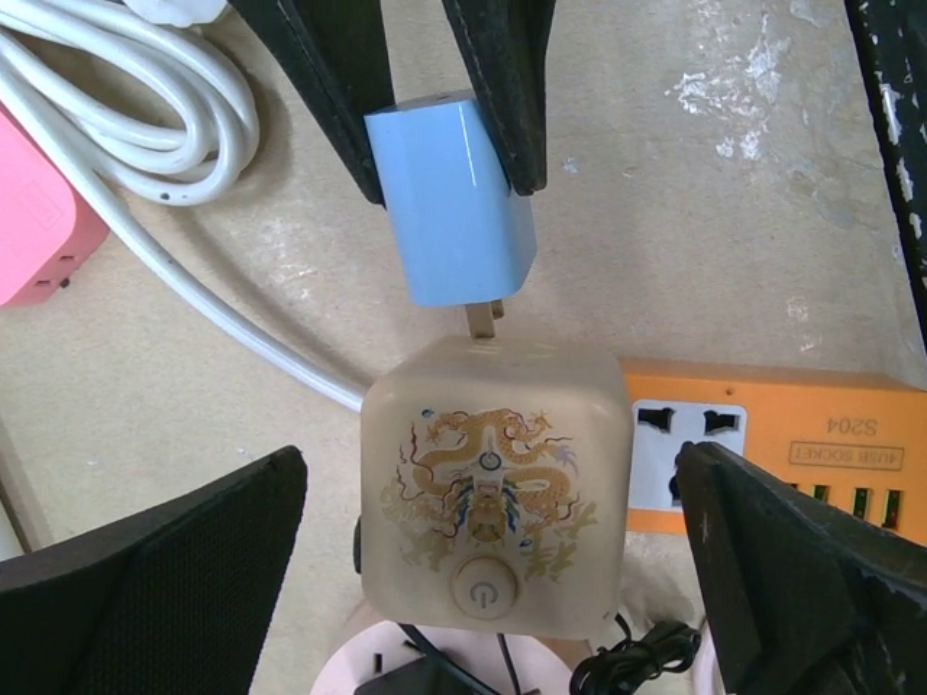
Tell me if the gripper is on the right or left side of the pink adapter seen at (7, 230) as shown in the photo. right
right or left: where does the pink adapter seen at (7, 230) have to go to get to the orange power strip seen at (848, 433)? right
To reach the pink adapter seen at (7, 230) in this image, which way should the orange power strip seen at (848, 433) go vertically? up
